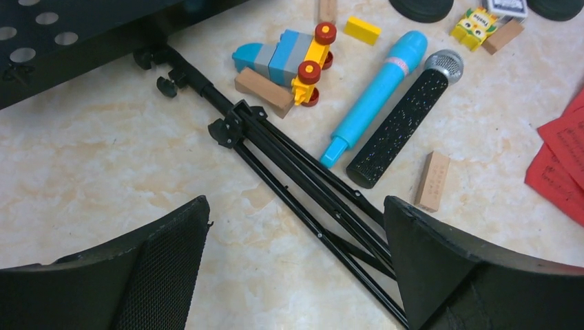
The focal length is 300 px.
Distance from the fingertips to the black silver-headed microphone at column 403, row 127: 261 millimeters.
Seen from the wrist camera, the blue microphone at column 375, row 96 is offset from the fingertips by 99 millimeters to the right.
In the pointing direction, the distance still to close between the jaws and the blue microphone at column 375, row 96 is 227 millimeters.
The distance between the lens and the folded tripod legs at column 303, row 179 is 317 millimeters.
